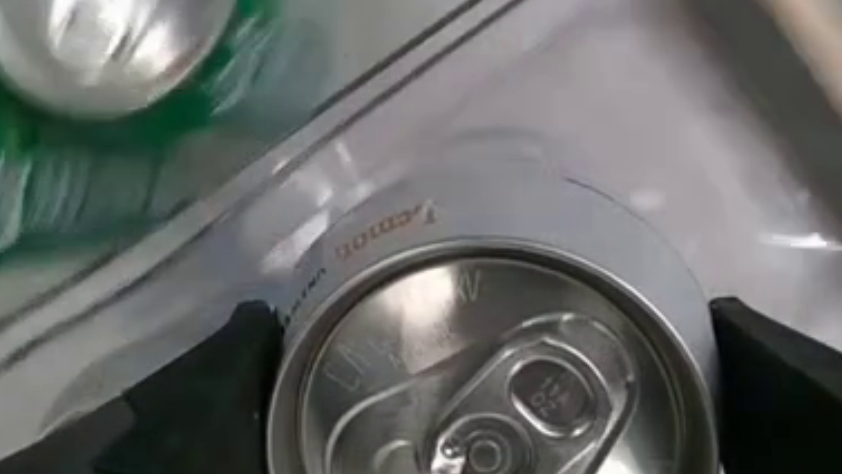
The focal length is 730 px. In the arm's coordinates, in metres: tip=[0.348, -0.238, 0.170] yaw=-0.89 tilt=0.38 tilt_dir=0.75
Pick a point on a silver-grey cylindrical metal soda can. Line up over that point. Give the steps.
Silver-grey cylindrical metal soda can: at (488, 414)
Where the gripper would land: (494, 331)
Error right in the image ≈ -0.002 m
Error up in the image ≈ -0.009 m
Image right, in the arm's axes = (cos(yaw), sin(yaw)) = (cos(-0.89), sin(-0.89)) = (0.629, -0.777)
Image up, in the arm's axes = (-sin(yaw), cos(yaw)) = (0.777, 0.629)
Move = error right * image right + error up * image up = -0.002 * (0.629, -0.777) + (-0.009) * (0.777, 0.629) = (-0.008, -0.004) m
Target = tip + move = (0.348, -0.238) + (-0.008, -0.004) = (0.340, -0.242) m
Distance to move = sqrt((-0.008)^2 + (-0.004)^2) = 0.009 m
Already lined up (within 0.02 m)? 0.009 < 0.02, so yes
